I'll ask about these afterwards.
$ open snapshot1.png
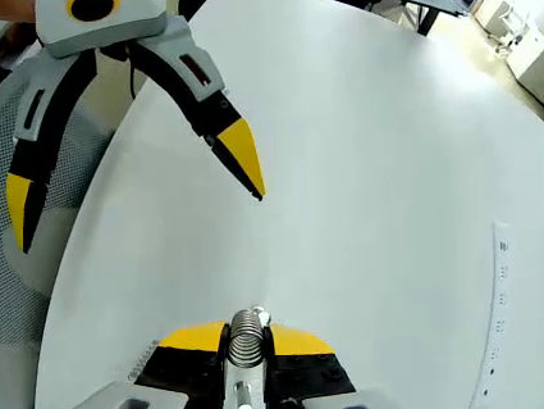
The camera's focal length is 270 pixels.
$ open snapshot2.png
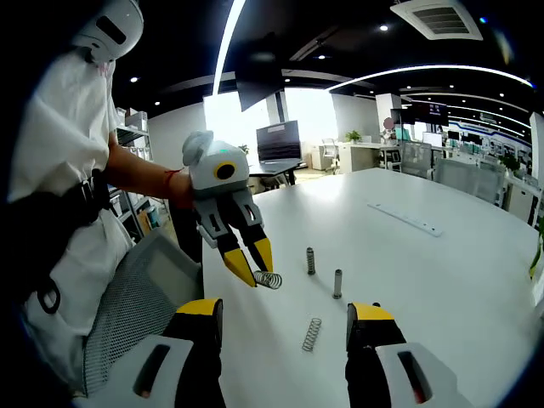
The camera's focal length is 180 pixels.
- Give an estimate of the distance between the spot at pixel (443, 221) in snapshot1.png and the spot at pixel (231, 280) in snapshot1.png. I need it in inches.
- 11.1 in
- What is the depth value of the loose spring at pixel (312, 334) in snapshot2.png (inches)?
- 8.8 in
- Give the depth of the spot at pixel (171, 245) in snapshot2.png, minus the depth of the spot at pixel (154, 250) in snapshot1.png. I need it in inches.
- 4.2 in
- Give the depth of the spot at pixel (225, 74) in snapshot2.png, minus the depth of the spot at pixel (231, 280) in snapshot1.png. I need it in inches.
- 94.4 in
